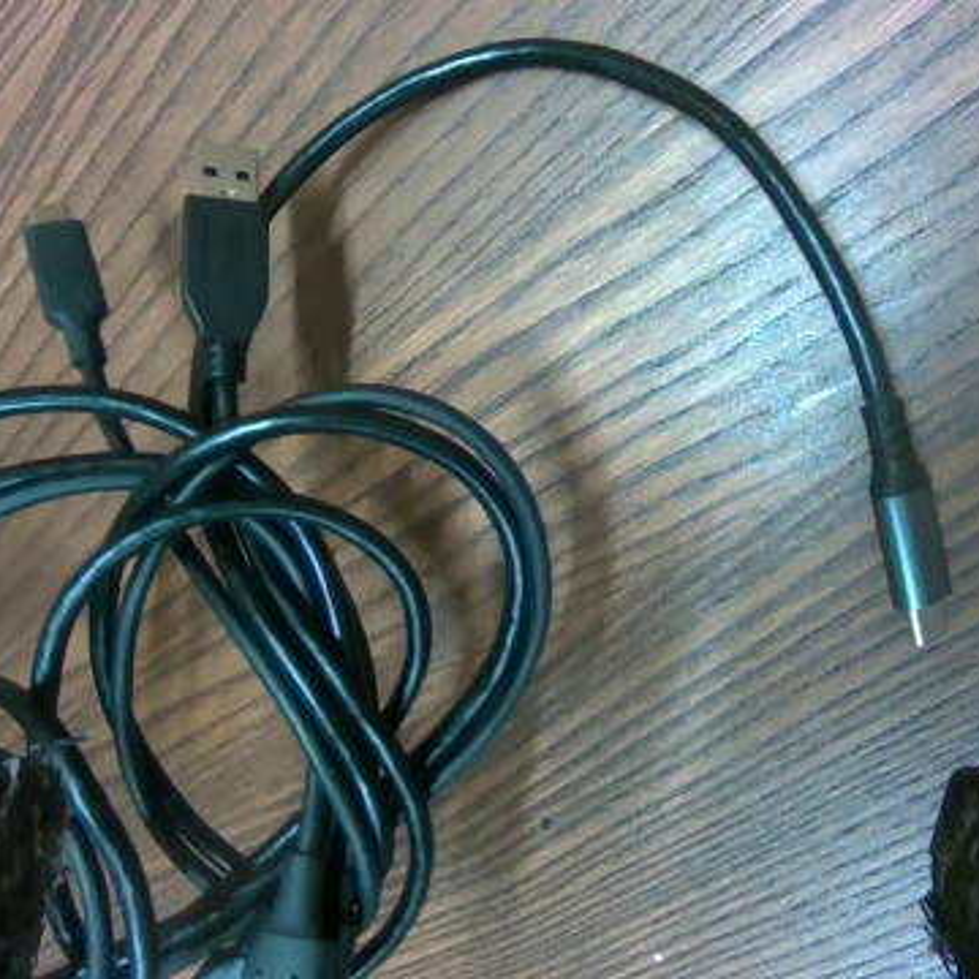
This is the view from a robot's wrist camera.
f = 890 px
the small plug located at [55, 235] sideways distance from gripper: 93 millimetres to the left
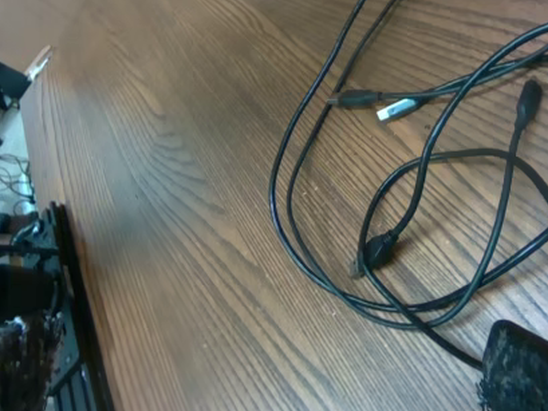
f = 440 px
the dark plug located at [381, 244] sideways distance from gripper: 68 millimetres to the right
